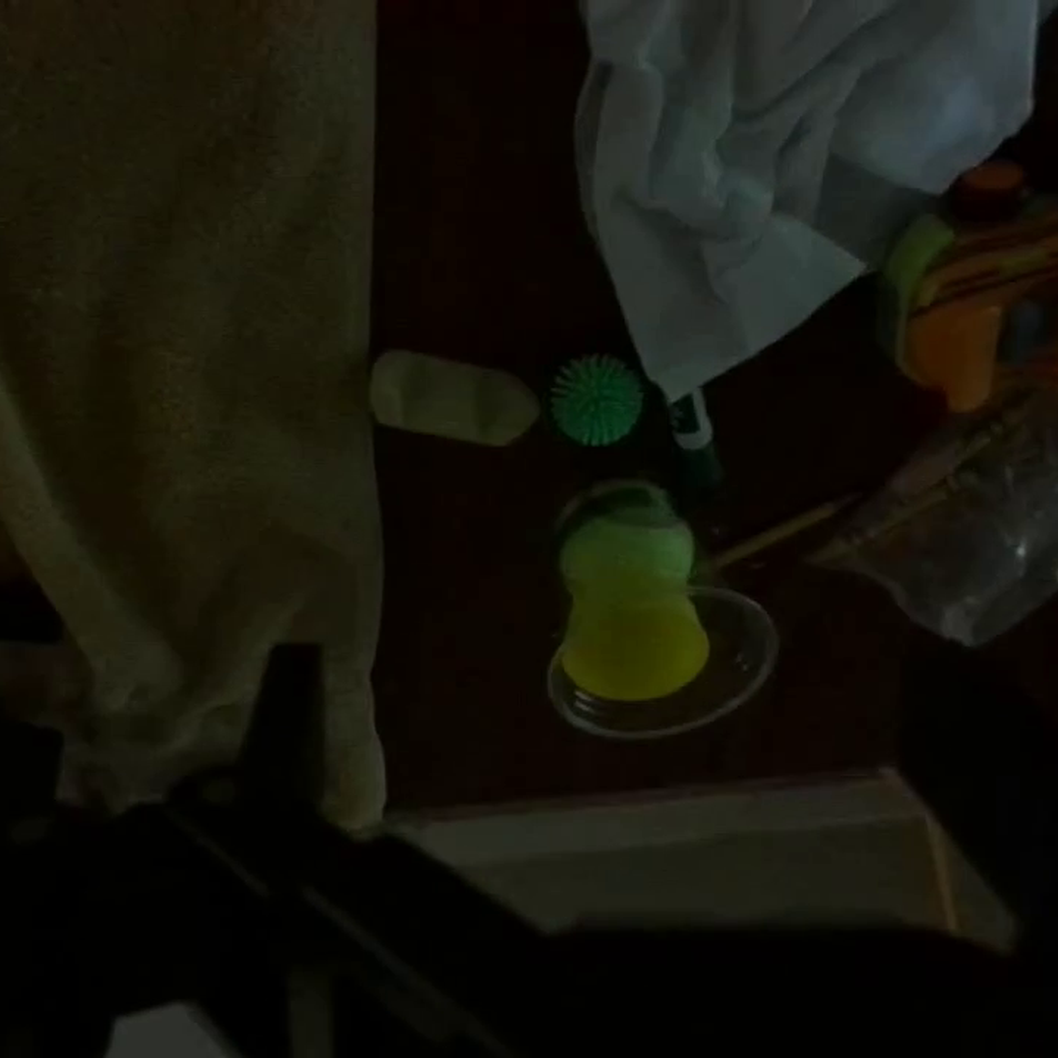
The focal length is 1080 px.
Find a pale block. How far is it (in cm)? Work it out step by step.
Location: (453, 397)
Edge pixels: (369, 384), (539, 415)
Size in pixels = sqrt((539 - 369)**2 + (415 - 384)**2) = 173 px
Actual size ~ 7.5 cm
Depth = focal length * actual size / size in pixels = 1080 * 7.5 / 173 = 46.8 cm
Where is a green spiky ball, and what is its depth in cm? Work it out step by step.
Location: (598, 400)
Edge pixels: (550, 395), (643, 406)
Size in pixels = sqrt((643 - 550)**2 + (406 - 395)**2) = 94 px
Actual size ~ 3.9 cm
Depth = focal length * actual size / size in pixels = 1080 * 3.9 / 94 = 44.8 cm
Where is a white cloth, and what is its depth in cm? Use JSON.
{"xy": [776, 193], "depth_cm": 39.6}
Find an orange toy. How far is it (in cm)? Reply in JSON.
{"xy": [1048, 279], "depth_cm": 39.7}
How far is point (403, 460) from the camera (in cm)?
49.4
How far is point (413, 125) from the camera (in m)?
0.385
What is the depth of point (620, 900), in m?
1.825
